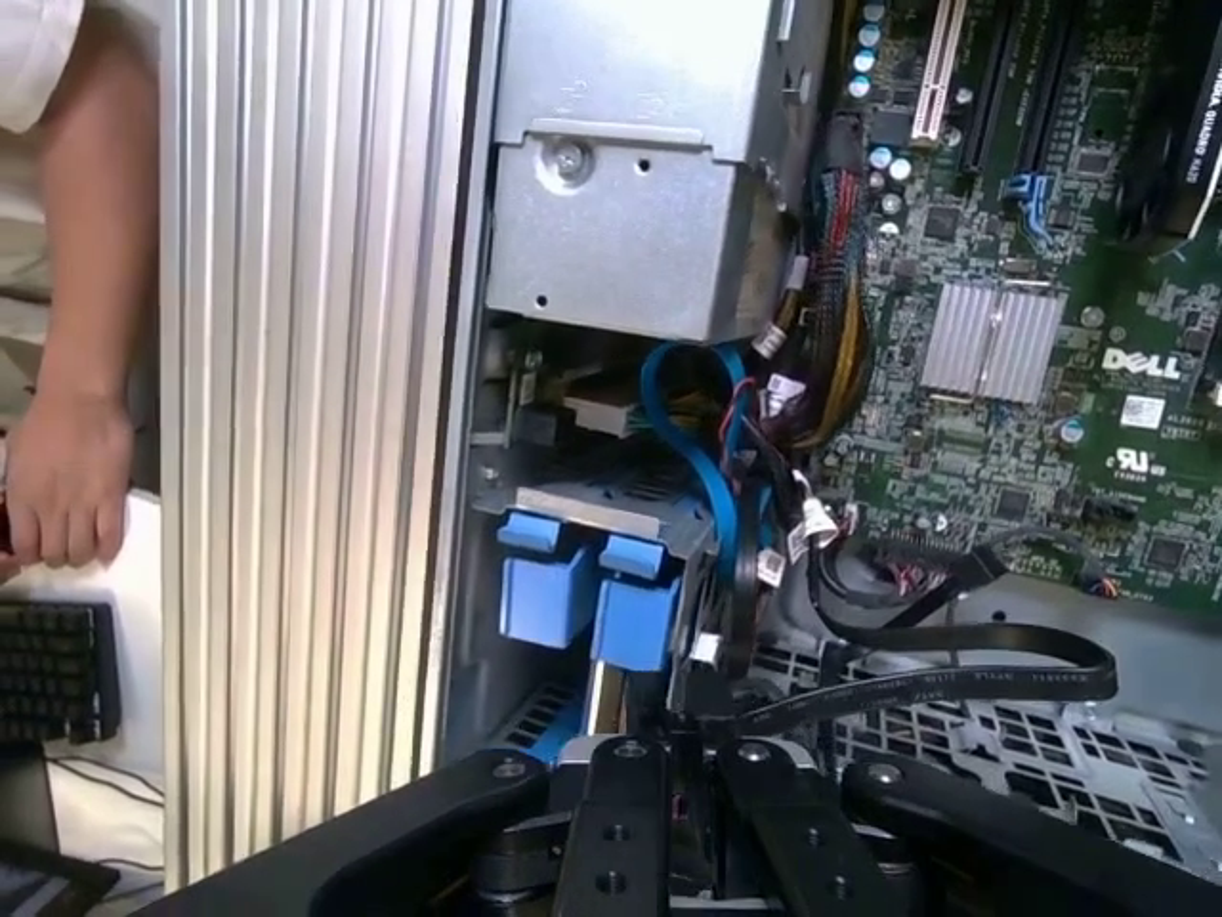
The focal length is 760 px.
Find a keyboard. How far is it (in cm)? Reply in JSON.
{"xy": [58, 644], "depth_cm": 65.4}
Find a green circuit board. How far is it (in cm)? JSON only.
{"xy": [1121, 430], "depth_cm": 29.0}
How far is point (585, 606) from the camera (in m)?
0.235
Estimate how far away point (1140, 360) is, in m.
0.283
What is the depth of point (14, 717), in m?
0.678
